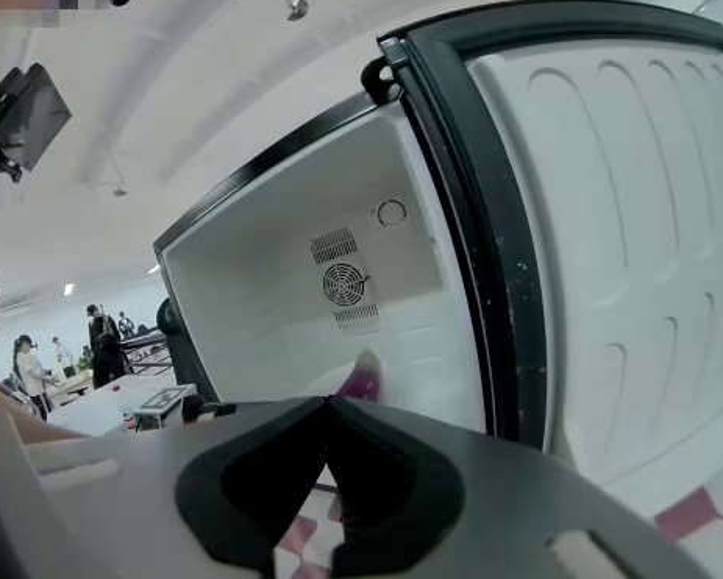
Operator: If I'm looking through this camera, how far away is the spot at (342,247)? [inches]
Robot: 16.8
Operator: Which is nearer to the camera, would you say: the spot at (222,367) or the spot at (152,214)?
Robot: spot at (222,367)
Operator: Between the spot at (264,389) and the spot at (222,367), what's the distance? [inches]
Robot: 4.2
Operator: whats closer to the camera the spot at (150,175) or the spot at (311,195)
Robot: spot at (311,195)
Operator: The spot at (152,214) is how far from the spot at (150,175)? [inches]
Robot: 36.3
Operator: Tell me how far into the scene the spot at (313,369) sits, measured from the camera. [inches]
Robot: 20.4
